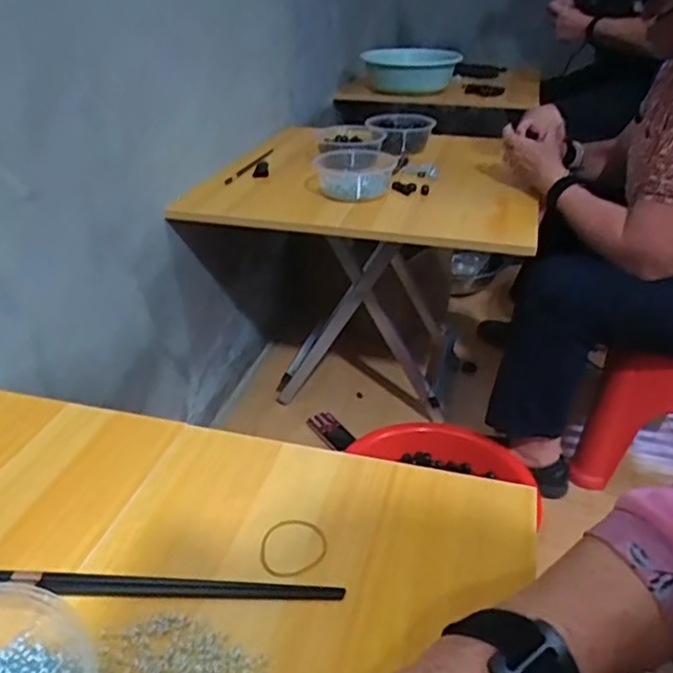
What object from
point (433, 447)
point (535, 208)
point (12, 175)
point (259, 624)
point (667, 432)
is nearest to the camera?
point (259, 624)

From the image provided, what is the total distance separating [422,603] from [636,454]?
1.023 metres

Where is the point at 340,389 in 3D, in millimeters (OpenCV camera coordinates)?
(10, 123, 1455)

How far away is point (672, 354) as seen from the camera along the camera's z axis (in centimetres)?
98.4

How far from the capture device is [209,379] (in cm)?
133.1

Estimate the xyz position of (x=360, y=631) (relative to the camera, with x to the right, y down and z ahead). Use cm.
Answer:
(1.5, 18.3, 38.7)

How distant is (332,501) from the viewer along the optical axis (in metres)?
0.467

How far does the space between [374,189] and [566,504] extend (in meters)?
0.670

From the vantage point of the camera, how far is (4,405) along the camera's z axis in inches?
23.95

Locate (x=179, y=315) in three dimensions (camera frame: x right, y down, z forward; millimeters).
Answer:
(-297, -39, 1181)

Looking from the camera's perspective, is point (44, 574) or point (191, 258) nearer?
point (44, 574)

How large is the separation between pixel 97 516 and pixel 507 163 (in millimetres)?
890

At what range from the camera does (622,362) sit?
1.052 meters

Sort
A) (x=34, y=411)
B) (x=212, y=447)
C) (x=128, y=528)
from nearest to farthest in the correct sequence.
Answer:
(x=128, y=528) → (x=212, y=447) → (x=34, y=411)

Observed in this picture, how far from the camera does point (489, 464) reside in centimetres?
113.4

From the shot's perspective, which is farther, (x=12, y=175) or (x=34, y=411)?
(x=12, y=175)

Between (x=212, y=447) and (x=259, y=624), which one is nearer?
(x=259, y=624)

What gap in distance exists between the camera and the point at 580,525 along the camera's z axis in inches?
44.21

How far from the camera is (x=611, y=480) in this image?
116.7 cm

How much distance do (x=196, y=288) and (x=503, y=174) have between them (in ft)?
2.010

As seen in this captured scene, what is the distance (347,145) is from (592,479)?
30.98 inches

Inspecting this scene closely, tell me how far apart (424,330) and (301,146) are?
0.545 metres

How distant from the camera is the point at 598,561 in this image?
0.973ft
